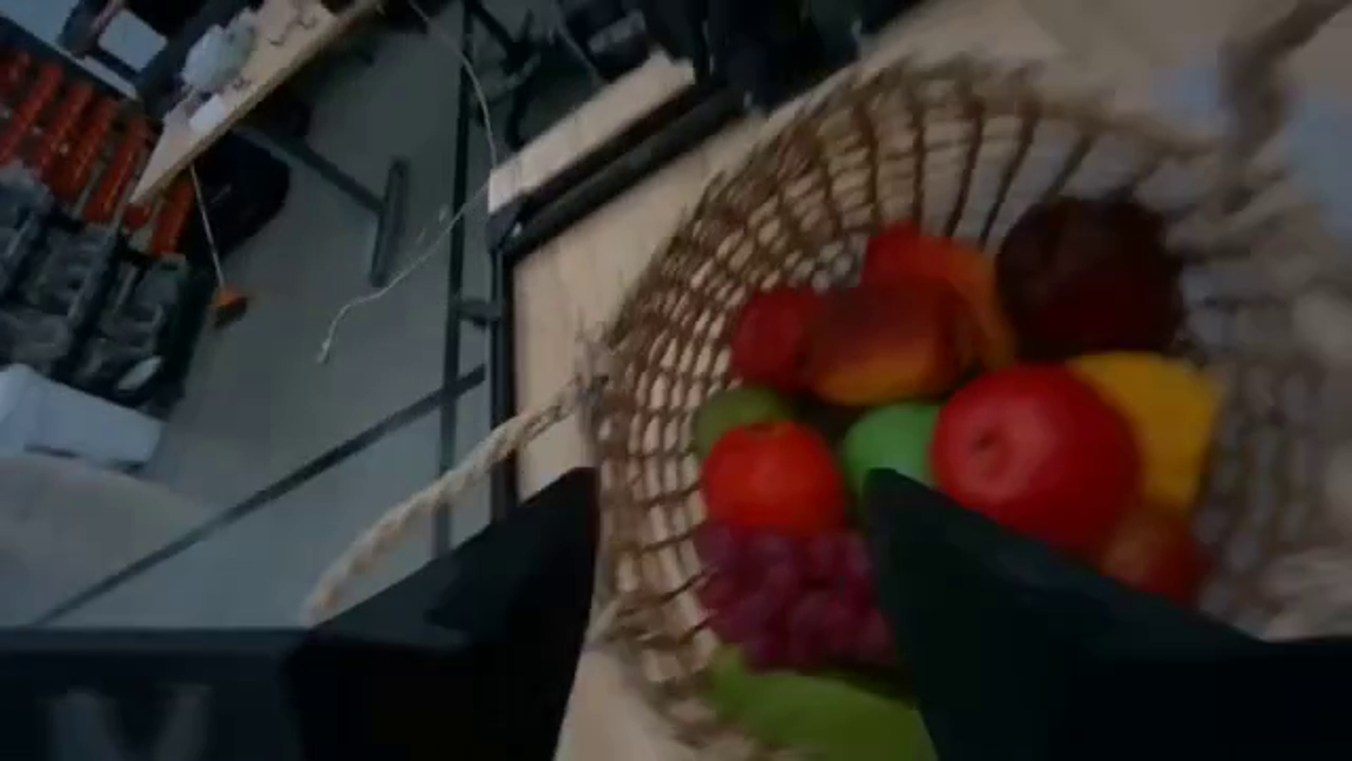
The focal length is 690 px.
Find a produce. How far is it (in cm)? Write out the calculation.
Pixel: (772, 485)
Endpoints: (702, 478), (841, 478)
Span in the image = 841 - 702 = 139 px
Actual span ≈ 6.8 cm
Depth = focal length · actual span / span in the image = 690 · 6.8 / 139 = 33.8 cm
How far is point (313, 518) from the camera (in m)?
2.611
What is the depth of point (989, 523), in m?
0.086
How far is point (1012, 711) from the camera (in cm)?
6.9
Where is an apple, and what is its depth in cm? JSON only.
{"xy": [884, 444], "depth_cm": 33.2}
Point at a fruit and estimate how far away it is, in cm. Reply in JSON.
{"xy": [1036, 461], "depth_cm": 26.7}
